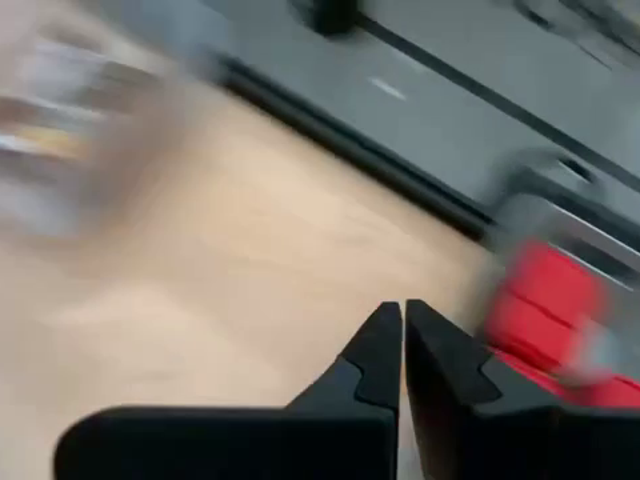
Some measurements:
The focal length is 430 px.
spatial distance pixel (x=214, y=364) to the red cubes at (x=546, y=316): 20 cm.
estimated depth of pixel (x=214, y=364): 27 cm.
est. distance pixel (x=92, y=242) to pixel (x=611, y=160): 133 cm.
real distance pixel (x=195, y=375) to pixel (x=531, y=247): 21 cm.
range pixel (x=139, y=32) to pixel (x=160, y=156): 10 cm.
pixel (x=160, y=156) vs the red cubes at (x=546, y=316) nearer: The red cubes at (x=546, y=316).
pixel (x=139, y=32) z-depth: 34 cm.
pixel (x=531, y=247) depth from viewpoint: 24 cm.
